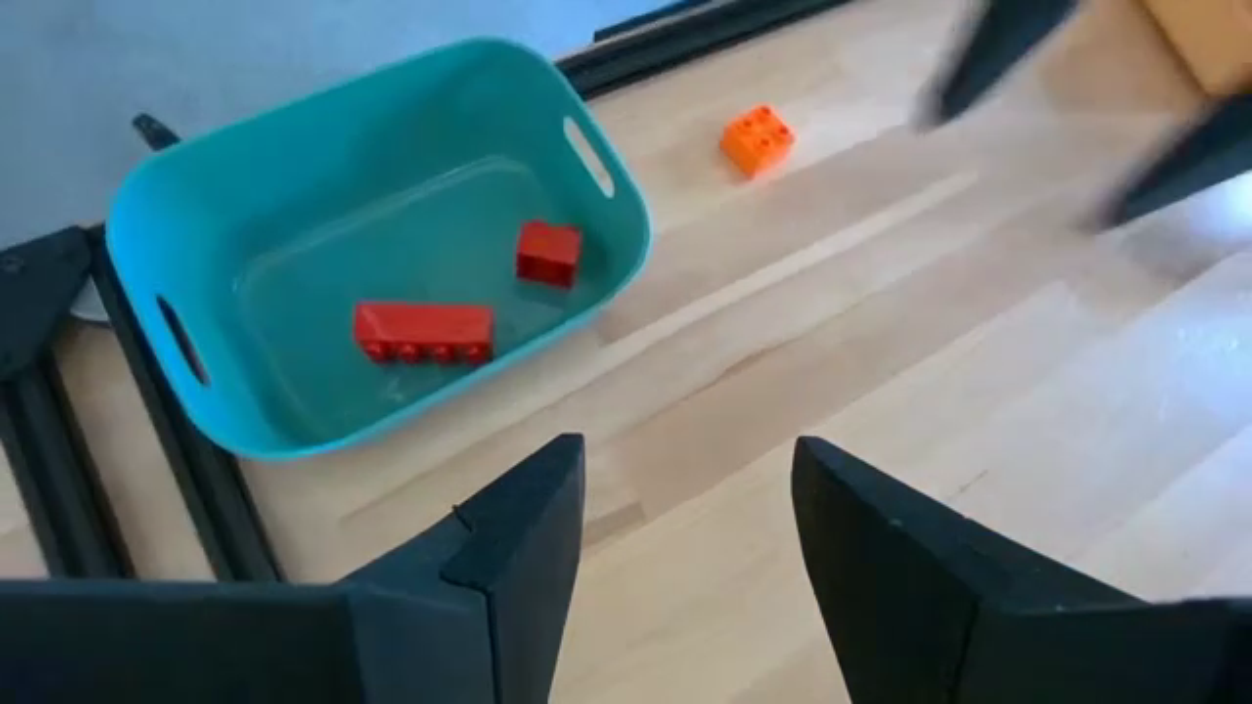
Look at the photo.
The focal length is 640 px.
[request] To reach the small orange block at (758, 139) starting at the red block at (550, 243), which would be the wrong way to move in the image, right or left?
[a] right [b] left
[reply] [b]
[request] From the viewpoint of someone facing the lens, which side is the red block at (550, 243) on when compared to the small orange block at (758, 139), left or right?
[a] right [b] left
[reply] [a]
